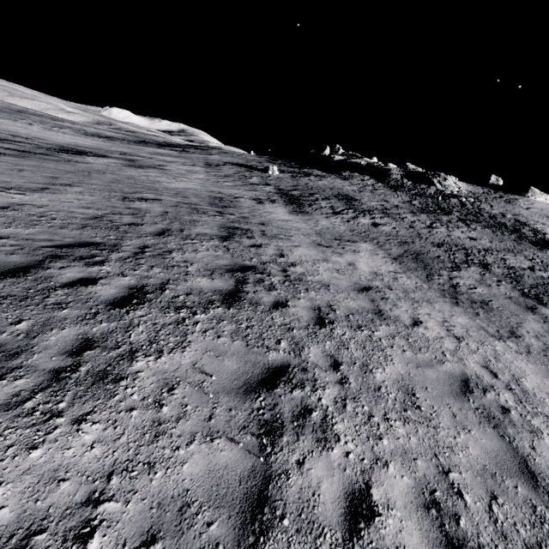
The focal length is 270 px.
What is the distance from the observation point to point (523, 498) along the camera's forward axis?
11.9 ft

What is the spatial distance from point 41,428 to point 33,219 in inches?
275

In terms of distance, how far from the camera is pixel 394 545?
2801 millimetres

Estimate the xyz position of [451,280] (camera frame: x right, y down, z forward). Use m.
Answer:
(8.38, 0.26, 12.99)

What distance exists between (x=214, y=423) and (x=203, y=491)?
2.50ft

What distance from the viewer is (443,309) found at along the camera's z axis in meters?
9.58

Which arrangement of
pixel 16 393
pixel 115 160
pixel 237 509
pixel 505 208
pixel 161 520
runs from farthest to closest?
pixel 505 208 > pixel 115 160 > pixel 16 393 > pixel 237 509 > pixel 161 520

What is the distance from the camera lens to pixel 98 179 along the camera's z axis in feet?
43.2

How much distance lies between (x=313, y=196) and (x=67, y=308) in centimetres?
2325

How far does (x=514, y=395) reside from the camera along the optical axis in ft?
18.8

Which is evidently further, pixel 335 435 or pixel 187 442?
pixel 335 435

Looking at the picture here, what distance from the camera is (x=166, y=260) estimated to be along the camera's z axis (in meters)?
7.17

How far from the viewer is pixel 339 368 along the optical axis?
505 cm

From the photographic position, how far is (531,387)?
6297 mm

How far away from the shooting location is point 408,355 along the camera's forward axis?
238 inches

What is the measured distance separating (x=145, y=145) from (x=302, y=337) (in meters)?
42.4

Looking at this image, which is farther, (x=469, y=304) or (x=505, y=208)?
(x=505, y=208)

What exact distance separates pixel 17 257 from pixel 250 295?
4.89 m

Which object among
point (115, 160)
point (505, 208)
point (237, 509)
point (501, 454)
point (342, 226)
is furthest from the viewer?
point (505, 208)

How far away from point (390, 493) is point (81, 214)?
409 inches

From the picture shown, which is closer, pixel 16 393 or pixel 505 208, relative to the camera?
pixel 16 393

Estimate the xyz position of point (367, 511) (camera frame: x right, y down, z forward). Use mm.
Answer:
(1025, 2612, 3023)

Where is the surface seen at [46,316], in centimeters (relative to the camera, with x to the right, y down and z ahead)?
(-360, 67, 434)
